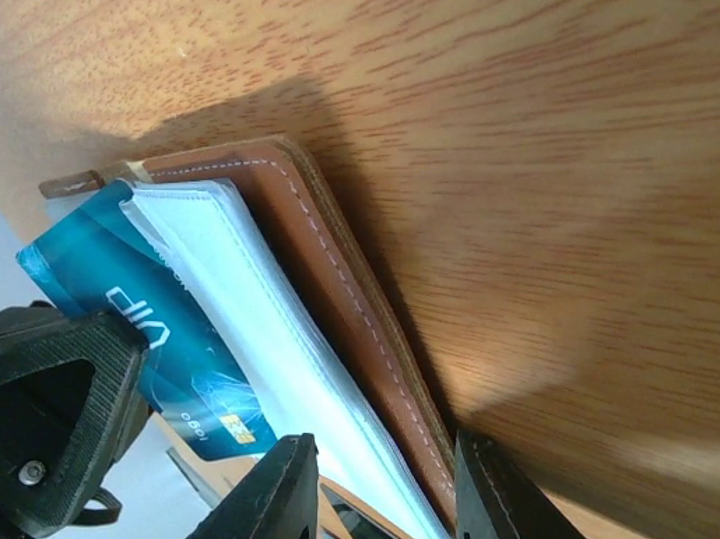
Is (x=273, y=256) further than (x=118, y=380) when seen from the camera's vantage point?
No

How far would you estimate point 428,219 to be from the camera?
0.069m

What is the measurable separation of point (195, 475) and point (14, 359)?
0.549 m

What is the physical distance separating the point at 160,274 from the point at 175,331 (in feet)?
0.056

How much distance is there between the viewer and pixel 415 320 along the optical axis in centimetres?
8.5

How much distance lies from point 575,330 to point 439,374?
3.3cm

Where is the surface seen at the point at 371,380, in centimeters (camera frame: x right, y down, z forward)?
(0.2, 1.9, 9.4)

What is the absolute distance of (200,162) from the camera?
0.094 meters

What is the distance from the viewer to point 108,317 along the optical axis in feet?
0.495

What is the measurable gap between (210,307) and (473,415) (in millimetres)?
68

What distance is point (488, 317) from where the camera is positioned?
0.236 ft

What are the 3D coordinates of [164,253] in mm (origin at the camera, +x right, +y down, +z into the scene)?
(-46, -4, 131)

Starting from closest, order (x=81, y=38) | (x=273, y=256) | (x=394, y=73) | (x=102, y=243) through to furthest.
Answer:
(x=394, y=73) < (x=273, y=256) < (x=81, y=38) < (x=102, y=243)

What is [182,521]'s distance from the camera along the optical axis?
0.743 meters

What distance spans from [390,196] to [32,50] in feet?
0.423

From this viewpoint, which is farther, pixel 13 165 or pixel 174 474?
pixel 174 474

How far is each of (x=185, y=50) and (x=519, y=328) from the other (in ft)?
0.222

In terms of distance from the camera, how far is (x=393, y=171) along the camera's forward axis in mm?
69

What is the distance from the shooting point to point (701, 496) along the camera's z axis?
0.062 m

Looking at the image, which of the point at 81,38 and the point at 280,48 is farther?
the point at 81,38

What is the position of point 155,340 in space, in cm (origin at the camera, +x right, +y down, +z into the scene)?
(-5.6, 1.9, 15.2)

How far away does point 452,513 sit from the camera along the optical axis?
0.106m

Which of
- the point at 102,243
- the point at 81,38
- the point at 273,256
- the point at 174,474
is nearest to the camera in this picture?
the point at 273,256
